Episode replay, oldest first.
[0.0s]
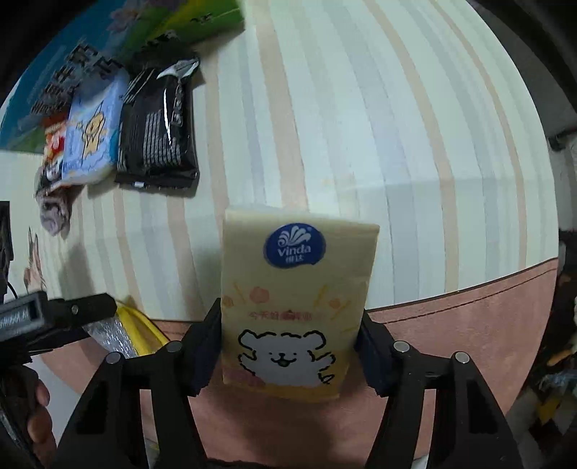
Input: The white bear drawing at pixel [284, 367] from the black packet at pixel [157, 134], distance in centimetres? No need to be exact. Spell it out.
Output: sixteen centimetres
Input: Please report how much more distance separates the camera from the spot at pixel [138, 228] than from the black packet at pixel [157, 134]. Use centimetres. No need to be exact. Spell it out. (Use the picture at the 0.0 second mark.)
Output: three centimetres
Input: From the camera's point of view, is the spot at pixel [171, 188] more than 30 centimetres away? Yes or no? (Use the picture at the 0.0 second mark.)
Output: no
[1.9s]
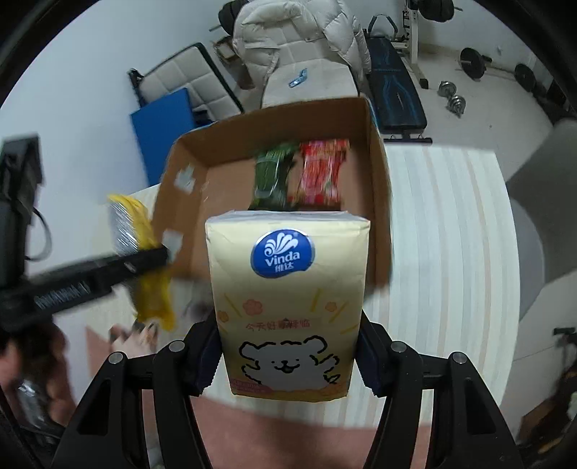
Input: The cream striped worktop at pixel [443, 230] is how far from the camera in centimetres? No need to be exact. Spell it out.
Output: twenty-eight centimetres
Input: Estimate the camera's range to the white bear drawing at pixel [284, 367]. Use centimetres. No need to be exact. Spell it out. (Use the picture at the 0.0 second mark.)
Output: ten centimetres
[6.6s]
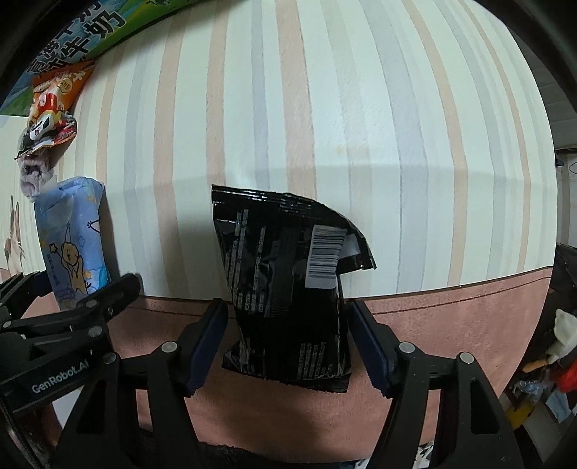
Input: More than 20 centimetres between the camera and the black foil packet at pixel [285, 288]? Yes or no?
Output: no
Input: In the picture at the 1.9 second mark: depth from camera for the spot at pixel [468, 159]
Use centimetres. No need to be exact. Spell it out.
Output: twenty-eight centimetres
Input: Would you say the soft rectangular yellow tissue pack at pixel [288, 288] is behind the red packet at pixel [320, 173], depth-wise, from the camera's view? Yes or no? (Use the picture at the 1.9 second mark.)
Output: no
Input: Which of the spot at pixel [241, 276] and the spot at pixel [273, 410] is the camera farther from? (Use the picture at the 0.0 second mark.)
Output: the spot at pixel [273, 410]
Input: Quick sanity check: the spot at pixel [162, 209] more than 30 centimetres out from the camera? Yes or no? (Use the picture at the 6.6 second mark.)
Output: no
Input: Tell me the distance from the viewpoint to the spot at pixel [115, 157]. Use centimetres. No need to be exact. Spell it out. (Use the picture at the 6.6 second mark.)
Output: twelve centimetres
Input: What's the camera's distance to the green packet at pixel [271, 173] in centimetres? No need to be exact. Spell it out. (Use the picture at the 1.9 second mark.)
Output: thirty-four centimetres
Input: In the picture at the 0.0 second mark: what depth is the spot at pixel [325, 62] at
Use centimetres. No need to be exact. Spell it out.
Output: eleven centimetres
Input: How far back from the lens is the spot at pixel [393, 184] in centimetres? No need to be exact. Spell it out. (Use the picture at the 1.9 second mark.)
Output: thirty-two centimetres
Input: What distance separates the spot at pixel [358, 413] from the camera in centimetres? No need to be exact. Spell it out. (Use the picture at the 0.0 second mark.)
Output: fourteen centimetres
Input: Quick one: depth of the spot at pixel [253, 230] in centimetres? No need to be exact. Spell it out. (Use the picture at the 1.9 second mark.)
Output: eight centimetres
